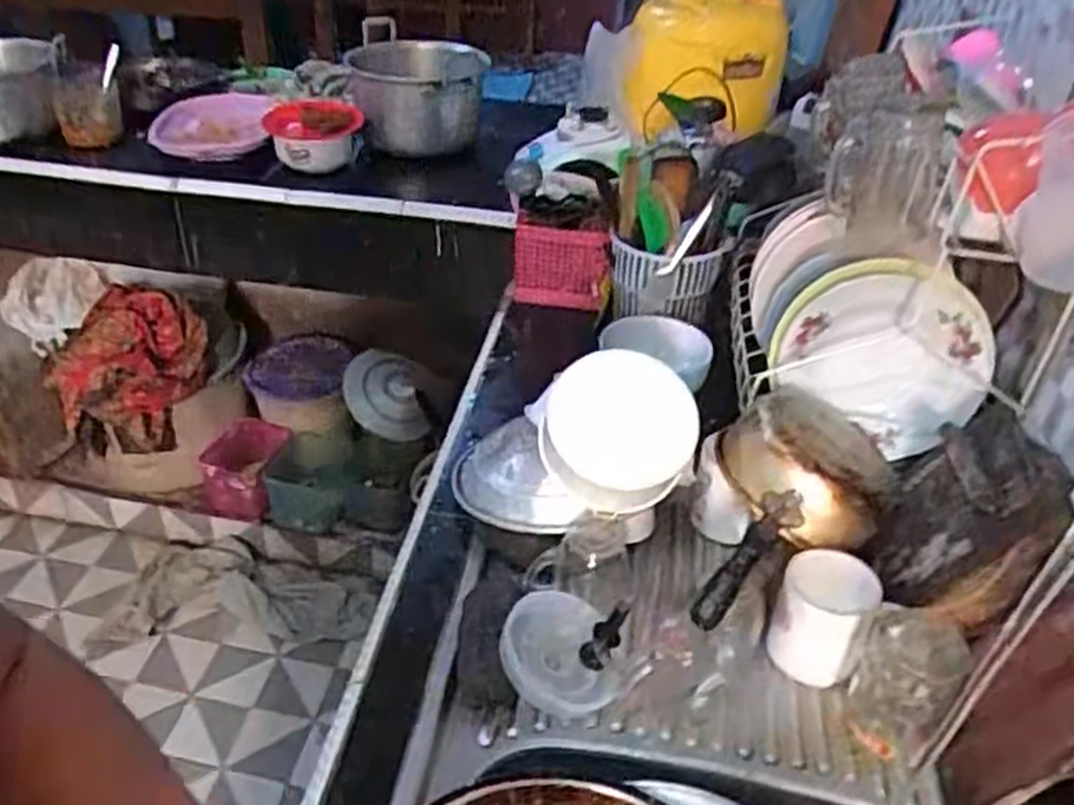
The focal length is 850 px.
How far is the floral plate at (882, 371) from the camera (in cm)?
92.5
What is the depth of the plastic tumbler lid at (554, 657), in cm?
78.9
